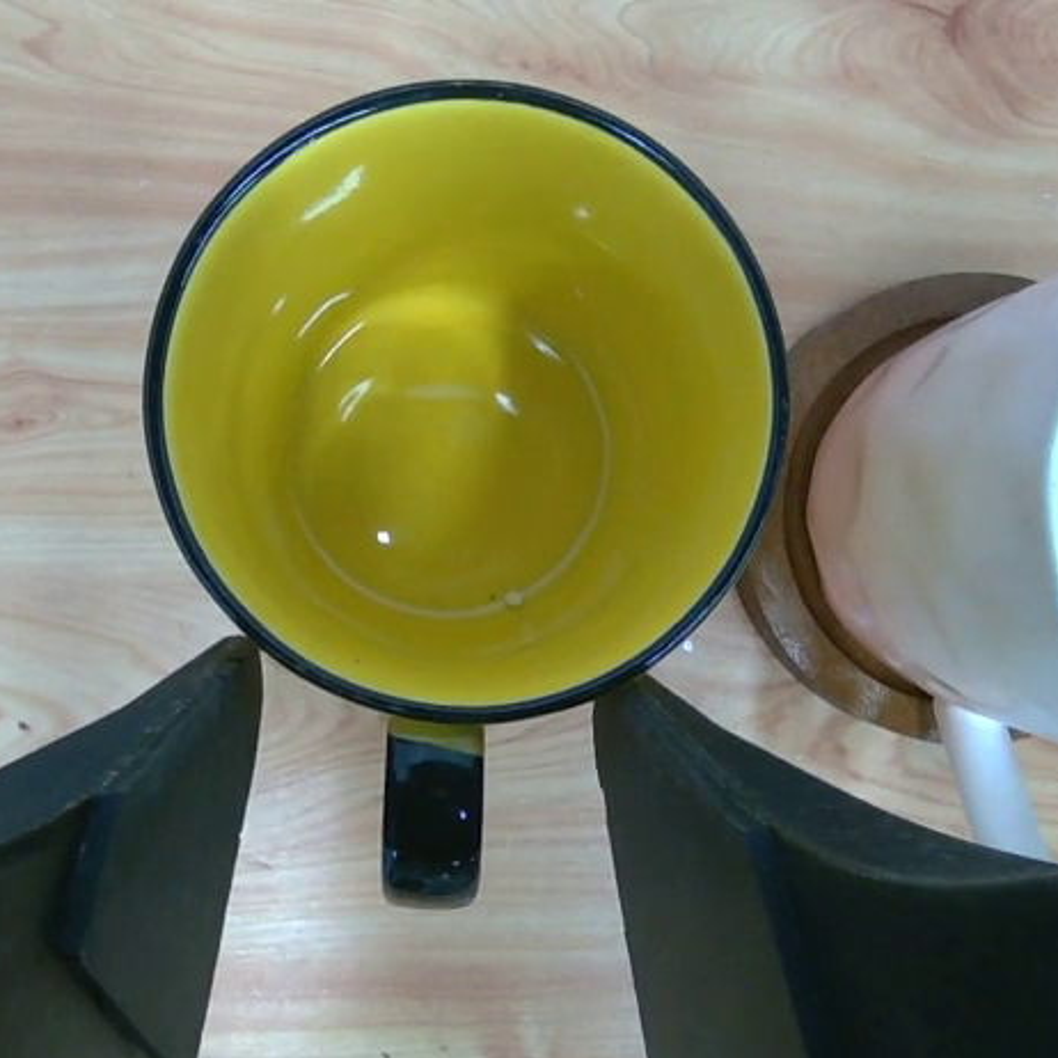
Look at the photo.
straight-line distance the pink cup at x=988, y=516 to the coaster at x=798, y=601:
0.076 metres
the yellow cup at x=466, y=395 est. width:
0.085 metres
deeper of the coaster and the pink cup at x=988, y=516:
the coaster
